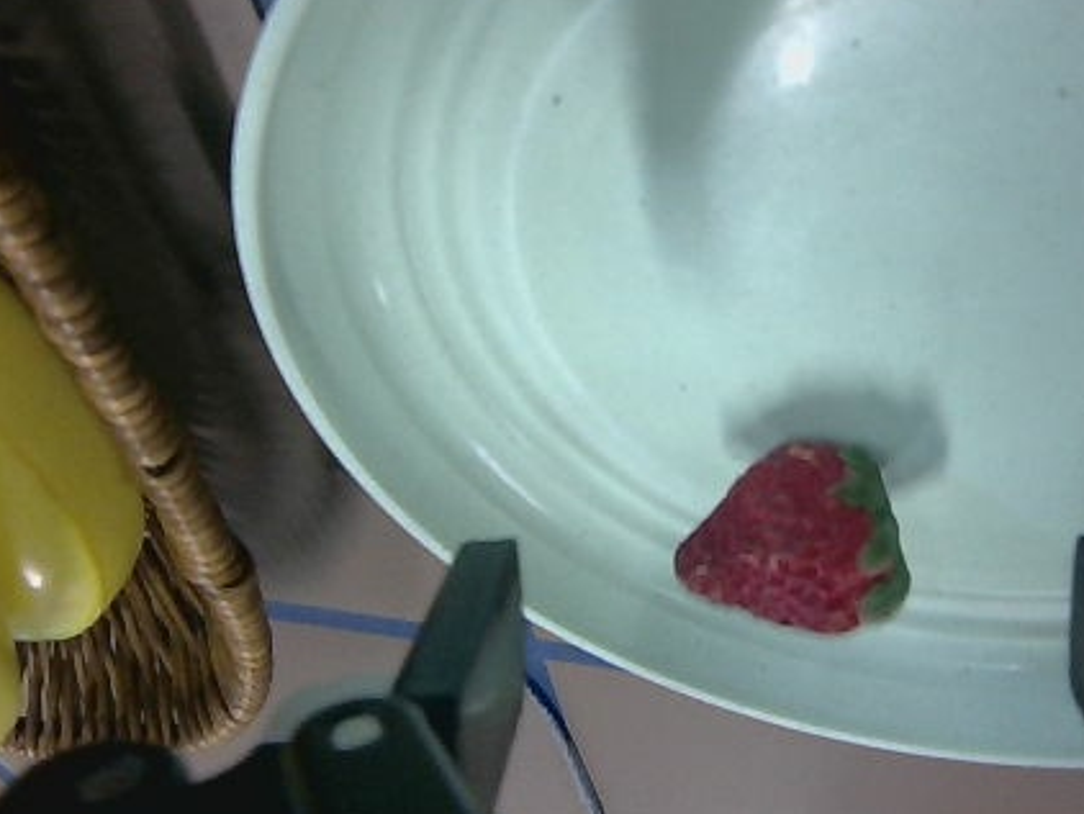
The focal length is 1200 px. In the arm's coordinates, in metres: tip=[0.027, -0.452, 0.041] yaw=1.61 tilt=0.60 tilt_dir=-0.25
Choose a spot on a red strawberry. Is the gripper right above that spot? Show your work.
Red strawberry: pixel (802, 550)
Spot straight below the gripper: (834, 372)
Gap right in the picture ≈ -0.002 m
Gap up in the picture ≈ -0.022 m
Picture right, in the arm's axes = (cos(yaw), sin(yaw)) = (cos(1.61), sin(1.61)) = (-0.039, 0.999)
Picture up, in the arm's axes = (-sin(yaw), cos(yaw)) = (-0.999, -0.039)
Move = gap right * picture right + gap up * picture up = -0.002 * (-0.039, 0.999) + (-0.022) * (-0.999, -0.039) = (0.022, -0.001) m
New position = tip + move = (0.027, -0.452) + (0.022, -0.001) = (0.049, -0.453) m
Length of the move = sqrt(0.022^2 + (-0.001)^2) = 0.022 m
Lined up (within 0.02 m)? 0.022 >= 0.02, so no
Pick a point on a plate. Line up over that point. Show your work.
Plate: pixel (979, 75)
Spot straight below the gripper: (834, 372)
Gap right in the picture ≈ 0.014 m
Gap up in the picture ≈ 0.057 m
Picture right, in the arm's axes = (cos(yaw), sin(yaw)) = (cos(1.61), sin(1.61)) = (-0.039, 0.999)
Picture up, in the arm's axes = (-sin(yaw), cos(yaw)) = (-0.999, -0.039)
Move = gap right * picture right + gap up * picture up = 0.014 * (-0.039, 0.999) + 0.057 * (-0.999, -0.039) = (-0.057, 0.012) m
New position = tip + move = (0.027, -0.452) + (-0.057, 0.012) = (-0.030, -0.440) m
Length of the move = sqrt((-0.057)^2 + 0.012^2) = 0.058 m
Lined up already (within 0.02 m)? 0.058 >= 0.02, so no
